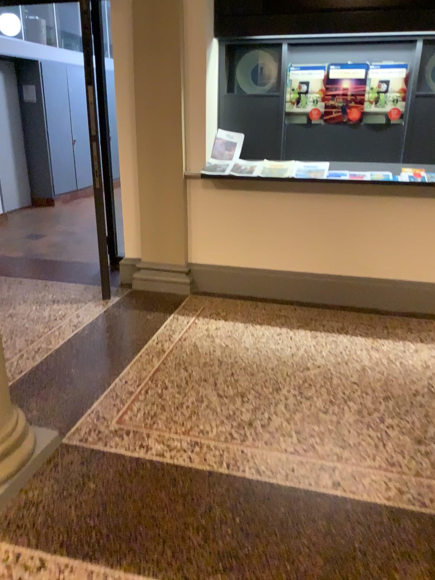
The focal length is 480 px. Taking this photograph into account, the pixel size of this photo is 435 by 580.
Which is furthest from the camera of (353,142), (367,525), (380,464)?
(353,142)

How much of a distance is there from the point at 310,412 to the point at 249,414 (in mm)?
308

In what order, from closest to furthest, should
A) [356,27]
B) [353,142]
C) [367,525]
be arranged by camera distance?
[367,525] < [356,27] < [353,142]

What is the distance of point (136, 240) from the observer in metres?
4.05

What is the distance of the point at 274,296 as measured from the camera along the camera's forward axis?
12.9 ft

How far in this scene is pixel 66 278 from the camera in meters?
4.20

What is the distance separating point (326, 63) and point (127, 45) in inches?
59.0

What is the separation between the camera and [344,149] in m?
3.79

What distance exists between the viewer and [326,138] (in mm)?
3807

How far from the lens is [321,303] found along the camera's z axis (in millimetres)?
3809

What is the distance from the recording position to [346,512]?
1.81m

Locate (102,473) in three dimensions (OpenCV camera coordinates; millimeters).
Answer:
(-474, 785, 1991)

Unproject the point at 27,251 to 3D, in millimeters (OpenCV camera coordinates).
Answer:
(-1930, -328, 4906)

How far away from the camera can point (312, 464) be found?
2.05 metres

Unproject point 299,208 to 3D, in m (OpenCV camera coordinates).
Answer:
(0.64, -0.58, 3.72)

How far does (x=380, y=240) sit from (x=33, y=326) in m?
2.58

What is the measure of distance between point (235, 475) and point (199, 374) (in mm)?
823

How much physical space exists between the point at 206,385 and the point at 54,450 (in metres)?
0.86

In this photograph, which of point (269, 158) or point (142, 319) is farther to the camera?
point (269, 158)

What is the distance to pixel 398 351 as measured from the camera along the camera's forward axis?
9.88 ft

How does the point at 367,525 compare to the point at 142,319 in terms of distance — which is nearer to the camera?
the point at 367,525

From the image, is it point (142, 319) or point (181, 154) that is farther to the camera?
point (181, 154)

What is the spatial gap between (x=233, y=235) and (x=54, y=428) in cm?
217
